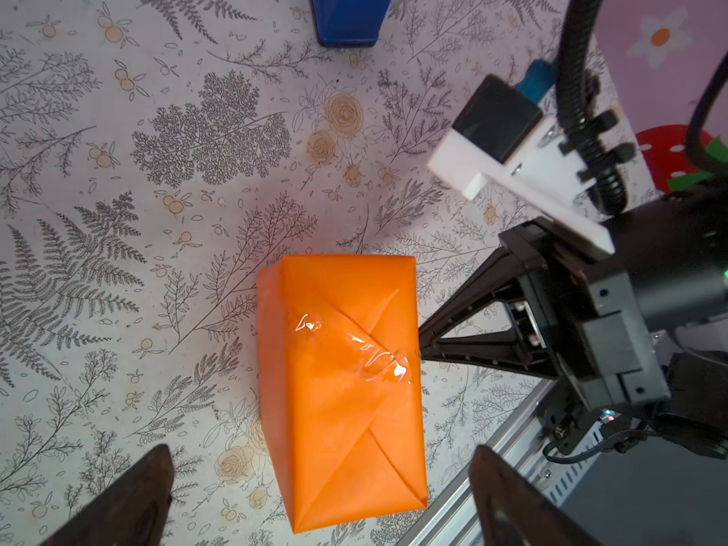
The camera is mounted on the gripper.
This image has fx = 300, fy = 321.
Find: distance between gripper tips and the orange paper at 337,305. (Unit: millimeters)
75 mm
